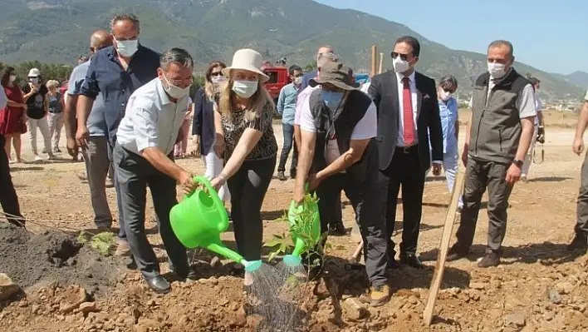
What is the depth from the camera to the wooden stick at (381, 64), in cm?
748.2
